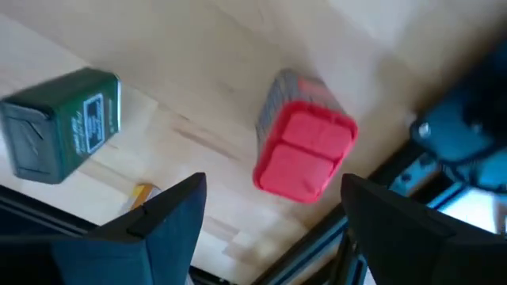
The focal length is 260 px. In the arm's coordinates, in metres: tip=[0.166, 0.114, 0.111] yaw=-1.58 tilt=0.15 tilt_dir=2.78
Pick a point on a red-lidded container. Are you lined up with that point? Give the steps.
Red-lidded container: at (305, 155)
Going straight down, the gripper lands at: (275, 134)
Gap right in the image: about 0.018 m
Gap up in the image: about -0.012 m
Image right, in the arm's axes = (cos(yaw), sin(yaw)) = (cos(-1.58), sin(-1.58)) = (-0.009, -1.000)
Image up, in the arm's axes = (-sin(yaw), cos(yaw)) = (1.000, -0.009)
Move = gap right * image right + gap up * image up = 0.018 * (-0.009, -1.000) + (-0.012) * (1.000, -0.009) = (-0.012, -0.018) m
Target = tip + move = (0.166, 0.114) + (-0.012, -0.018) = (0.154, 0.096) m
Length of the move = sqrt((-0.012)^2 + (-0.018)^2) = 0.022 m
Lined up (within 0.02 m)? 0.022 >= 0.02, so no
